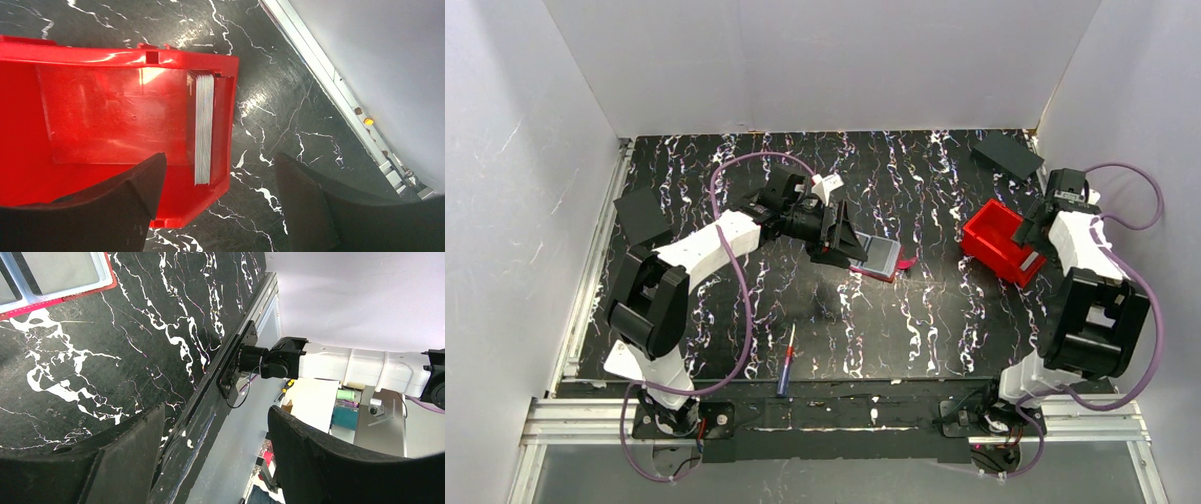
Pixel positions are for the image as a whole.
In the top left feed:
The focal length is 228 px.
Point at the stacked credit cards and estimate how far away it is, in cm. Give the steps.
Pixel: (203, 129)
Edges: (203, 184), (205, 75)
Span in pixels = √((205 − 203)² + (184 − 75)²) = 109 px
Actual span ≈ 8.4 cm
Depth = focal length × actual span ÷ span in pixels = 228 × 8.4 ÷ 109 = 17.6 cm
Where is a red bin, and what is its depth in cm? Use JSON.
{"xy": [104, 104], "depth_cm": 20.7}
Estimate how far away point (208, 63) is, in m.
0.148
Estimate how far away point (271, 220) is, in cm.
26.7
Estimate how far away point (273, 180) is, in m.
0.250
